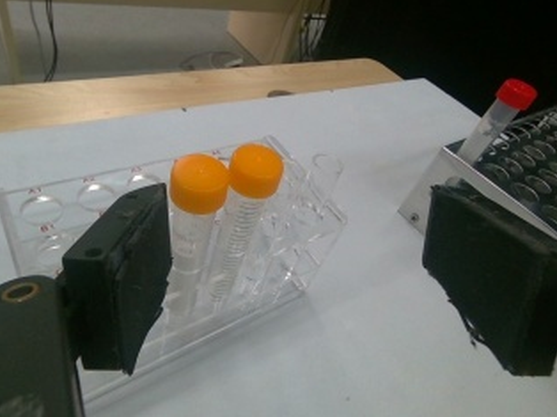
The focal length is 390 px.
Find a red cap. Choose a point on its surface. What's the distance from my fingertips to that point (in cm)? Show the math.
Where the fingertips would meet: at (293, 210), depth ~ 11.2 cm
Red cap: at (517, 93), depth ~ 24.6 cm
Ahead = object depth - fingertip depth = 24.6 - 11.2 = 13.4 cm
Right of the fingertips ~ 15.7 cm
Down from the fingertips ~ -7.4 cm
Total distance = sqrt(ahead**2 + right**2 + down**2) = sqrt(13.4**2 + 15.7**2 + (-7.4)**2) = 21.9 cm
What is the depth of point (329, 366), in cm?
22.7
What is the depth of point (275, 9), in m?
1.723
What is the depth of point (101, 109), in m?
0.380
